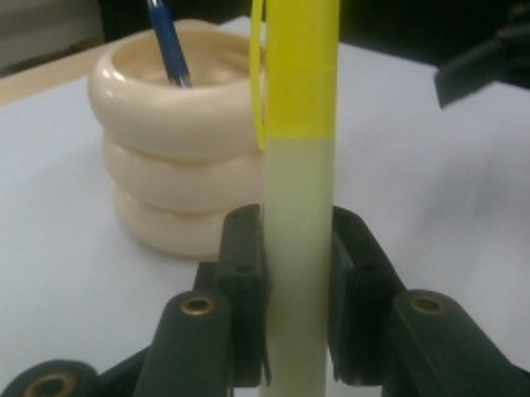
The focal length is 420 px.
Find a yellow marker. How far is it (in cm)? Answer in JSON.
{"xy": [297, 222], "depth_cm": 8.7}
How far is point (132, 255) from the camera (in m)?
0.237
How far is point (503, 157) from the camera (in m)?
0.330
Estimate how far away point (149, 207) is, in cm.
21.9
